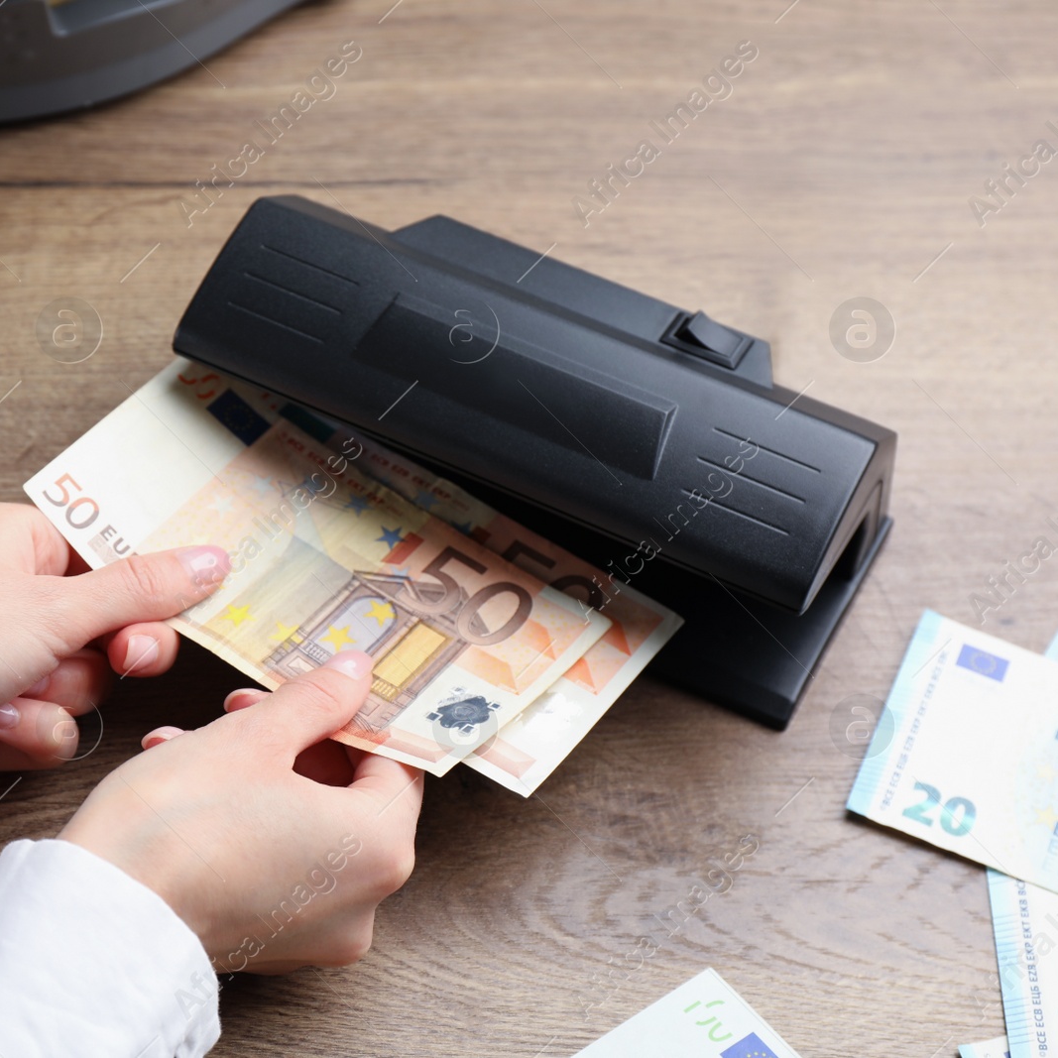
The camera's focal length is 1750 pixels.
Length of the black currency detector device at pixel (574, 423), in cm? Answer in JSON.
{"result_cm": 17.6}
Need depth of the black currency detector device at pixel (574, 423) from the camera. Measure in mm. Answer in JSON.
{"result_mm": 420}
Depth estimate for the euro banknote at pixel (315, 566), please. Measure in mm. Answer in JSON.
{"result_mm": 449}
